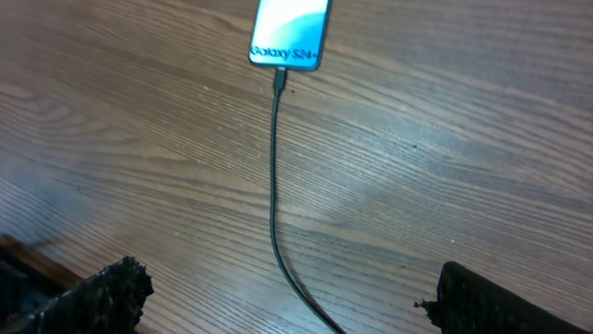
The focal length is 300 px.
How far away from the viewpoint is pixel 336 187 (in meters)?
0.29

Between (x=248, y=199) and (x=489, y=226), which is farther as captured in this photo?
(x=248, y=199)

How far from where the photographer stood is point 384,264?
0.28 metres

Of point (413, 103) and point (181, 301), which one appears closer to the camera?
point (413, 103)

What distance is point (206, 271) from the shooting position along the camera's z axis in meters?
0.32

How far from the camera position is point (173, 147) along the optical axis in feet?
1.10

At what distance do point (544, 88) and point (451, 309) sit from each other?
0.838ft

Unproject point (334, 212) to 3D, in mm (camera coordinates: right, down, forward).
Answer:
(38, 45, 288)

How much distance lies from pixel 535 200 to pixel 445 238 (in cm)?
7.8

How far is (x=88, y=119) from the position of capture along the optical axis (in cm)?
36.8

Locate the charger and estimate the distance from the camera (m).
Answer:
(273, 167), 0.303 m

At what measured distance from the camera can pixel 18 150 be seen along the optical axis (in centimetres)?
39.5

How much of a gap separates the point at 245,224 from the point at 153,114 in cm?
16.7

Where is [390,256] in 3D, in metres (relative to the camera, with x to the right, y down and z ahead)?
(0.088, 0.083, 0.274)

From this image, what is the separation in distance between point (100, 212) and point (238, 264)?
18.6 centimetres

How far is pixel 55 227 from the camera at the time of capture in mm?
373

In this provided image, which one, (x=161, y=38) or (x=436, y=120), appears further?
(x=161, y=38)

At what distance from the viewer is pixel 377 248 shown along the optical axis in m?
0.28
